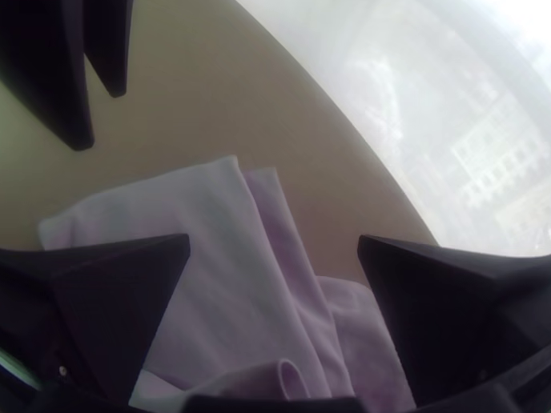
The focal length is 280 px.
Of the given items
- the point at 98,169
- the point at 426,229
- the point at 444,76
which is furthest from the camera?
the point at 444,76

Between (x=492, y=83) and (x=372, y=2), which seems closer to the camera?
(x=492, y=83)

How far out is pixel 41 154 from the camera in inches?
7.78

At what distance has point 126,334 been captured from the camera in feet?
0.209

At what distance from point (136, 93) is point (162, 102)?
0.116 feet

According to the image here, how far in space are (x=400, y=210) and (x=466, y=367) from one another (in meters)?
0.258

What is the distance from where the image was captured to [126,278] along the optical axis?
0.216 feet

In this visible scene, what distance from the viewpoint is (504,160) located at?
33.2 cm

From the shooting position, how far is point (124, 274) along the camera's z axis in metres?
0.065

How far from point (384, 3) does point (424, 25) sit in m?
0.095

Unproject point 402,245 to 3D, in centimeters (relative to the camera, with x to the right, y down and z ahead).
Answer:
(4.0, 1.3, 8.0)

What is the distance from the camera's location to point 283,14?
60.0cm

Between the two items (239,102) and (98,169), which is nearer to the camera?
(98,169)

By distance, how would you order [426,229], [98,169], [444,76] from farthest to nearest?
1. [444,76]
2. [426,229]
3. [98,169]

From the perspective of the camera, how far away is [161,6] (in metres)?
0.341

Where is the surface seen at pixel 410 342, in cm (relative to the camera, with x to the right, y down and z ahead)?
(4.1, 4.3, 7.0)

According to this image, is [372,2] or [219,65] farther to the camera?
[372,2]

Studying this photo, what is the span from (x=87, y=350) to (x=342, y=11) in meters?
0.640

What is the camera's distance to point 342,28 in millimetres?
488

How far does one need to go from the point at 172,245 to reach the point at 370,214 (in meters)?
0.222

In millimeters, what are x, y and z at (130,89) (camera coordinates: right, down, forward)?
(-164, -127, 258)

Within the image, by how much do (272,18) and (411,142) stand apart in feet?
1.661

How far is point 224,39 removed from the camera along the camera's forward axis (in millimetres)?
333
